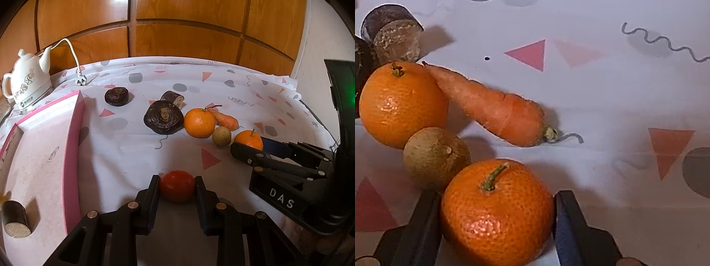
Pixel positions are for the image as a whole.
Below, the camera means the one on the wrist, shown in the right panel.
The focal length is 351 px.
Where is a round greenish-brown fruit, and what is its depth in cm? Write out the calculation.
Pixel: (436, 159)
Endpoints: (412, 178), (455, 135)
Size in pixels = √((455 - 412)² + (178 - 135)²) = 61 px
Physical size ≈ 2.4 cm
Depth = focal length × physical size / size in pixels = 351 × 2.4 / 61 = 13.8 cm
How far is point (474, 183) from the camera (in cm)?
10.9
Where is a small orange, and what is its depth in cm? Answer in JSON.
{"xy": [496, 213], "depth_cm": 10.2}
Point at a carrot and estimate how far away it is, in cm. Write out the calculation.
Pixel: (499, 110)
Endpoints: (439, 88), (545, 132)
Size in pixels = √((545 - 439)² + (132 - 88)²) = 115 px
Physical size ≈ 5.0 cm
Depth = focal length × physical size / size in pixels = 351 × 5.0 / 115 = 15.3 cm
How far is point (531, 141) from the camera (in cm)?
15.0
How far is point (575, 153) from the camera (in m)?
0.15
